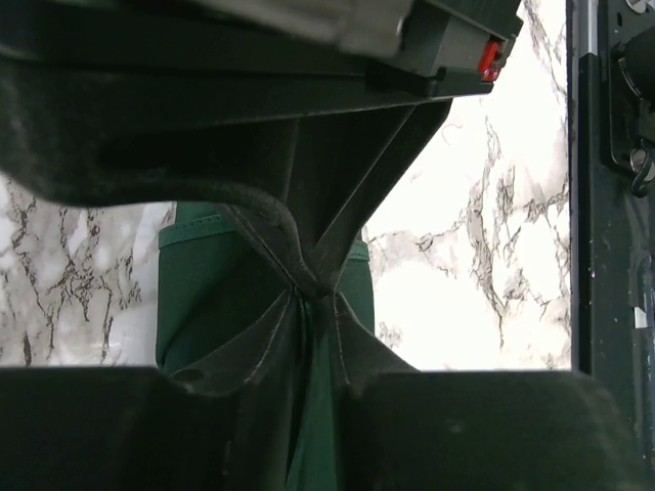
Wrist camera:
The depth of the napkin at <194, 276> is 173 mm.
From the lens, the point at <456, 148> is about 267 mm away.
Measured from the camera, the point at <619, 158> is 323 mm away.
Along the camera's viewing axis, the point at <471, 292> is 246 mm out.
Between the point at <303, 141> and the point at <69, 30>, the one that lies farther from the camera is the point at <303, 141>.
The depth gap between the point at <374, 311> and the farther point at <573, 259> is 80 mm.
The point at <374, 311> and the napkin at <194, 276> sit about 91 mm from each other.
